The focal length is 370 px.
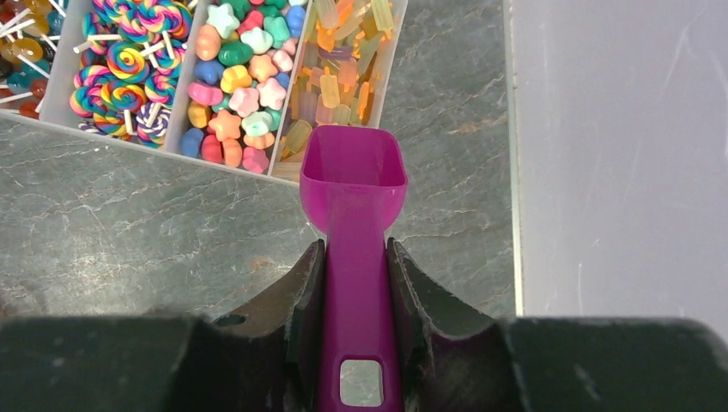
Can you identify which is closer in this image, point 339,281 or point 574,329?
point 574,329

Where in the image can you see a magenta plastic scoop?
(354, 184)

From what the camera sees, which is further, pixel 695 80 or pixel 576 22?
pixel 576 22

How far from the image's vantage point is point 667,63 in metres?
0.276

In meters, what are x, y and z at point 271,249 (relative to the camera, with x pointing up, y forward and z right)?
(-0.037, 0.323, -0.079)

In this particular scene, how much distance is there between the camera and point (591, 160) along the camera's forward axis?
346 mm

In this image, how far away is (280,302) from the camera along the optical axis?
0.283 feet

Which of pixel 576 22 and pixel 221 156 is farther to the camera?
pixel 576 22

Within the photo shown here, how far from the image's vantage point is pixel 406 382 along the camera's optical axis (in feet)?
0.272

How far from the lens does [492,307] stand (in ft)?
1.268

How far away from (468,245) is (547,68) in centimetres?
20.9

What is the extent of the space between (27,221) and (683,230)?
489 mm

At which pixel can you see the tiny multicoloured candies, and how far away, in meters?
(240, 86), 0.280 meters

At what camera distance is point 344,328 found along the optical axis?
0.347 feet

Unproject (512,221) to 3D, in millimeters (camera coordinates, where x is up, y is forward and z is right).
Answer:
(-15, 391, 158)

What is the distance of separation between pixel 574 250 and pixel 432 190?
0.516ft

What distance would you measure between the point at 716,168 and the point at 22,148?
19.46 inches

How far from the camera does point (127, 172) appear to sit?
0.292 m

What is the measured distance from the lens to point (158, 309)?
29.9cm
